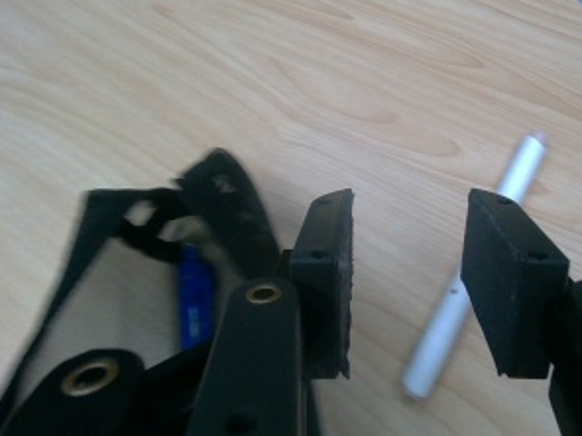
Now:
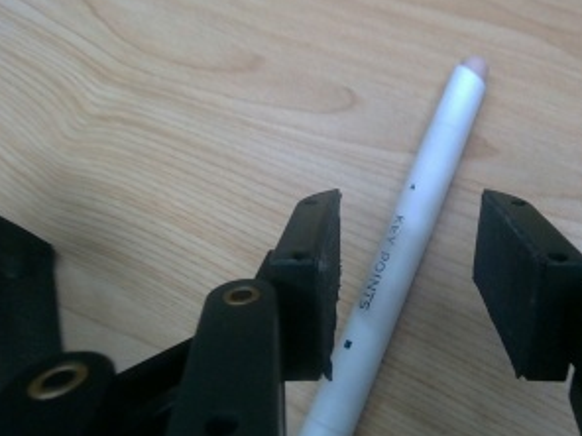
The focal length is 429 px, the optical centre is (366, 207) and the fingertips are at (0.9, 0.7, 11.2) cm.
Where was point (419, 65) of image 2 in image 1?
[501, 131]
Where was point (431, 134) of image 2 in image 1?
[507, 176]
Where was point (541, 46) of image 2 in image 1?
out of view
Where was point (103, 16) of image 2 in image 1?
[290, 76]
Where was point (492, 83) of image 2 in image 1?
[549, 149]
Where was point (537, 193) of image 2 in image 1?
[572, 220]
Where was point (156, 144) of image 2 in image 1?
[328, 164]
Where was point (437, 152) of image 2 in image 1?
[510, 187]
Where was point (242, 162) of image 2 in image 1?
[385, 181]
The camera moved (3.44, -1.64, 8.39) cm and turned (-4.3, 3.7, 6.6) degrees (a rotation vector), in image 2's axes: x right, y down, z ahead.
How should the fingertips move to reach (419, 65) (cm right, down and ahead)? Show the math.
In image 1: (501, 131)
Lens distortion: small
Corrected for the turn = (501, 131) rotated by (4.3, -3.7, -6.6) degrees = (462, 85)
Parallax in x = 462 − 419 = 43 px
Pixels from centre = 462 − 366 = 96 px
Depth = (focal length × move right − pixels from centre × move ahead) / parallax = (429 × 3.44 − 96 × 8.39) / 43 = (1475.76 − 805.44) / 43 = 670.32 / 43 = 15.6 cm
Right of the camera = (x − centre x) × depth / focal length = (419 − 366) × 15.6 / 429 = 1.9 cm
Down from the camera = (y − centre y) × depth / focal length = (65 − 207) × 15.6 / 429 = -5.2 cm
Offset = (right, down, depth) − fingertips = (1.9, -5.2, 15.6) − (0.9, 0.7, 11.2) = (1.0, -5.9, 4.4) cm
Between the fingers? no
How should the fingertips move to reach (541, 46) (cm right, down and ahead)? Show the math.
In image 1: out of view, so can't triangulate
Estimated depth ≈ 15.5 cm
Right of the camera = (x − centre x) × depth / focal length = (541 − 366) × 15.5 / 429 = 6.3 cm
Down from the camera = (y − centre y) × depth / focal length = (46 − 207) × 15.5 / 429 = -5.8 cm
Offset = (right, down, depth) − fingertips = (6.3, -5.8, 15.5) − (0.9, 0.7, 11.2) = (5.4, -6.5, 4.3) cm
Between the fingers? no
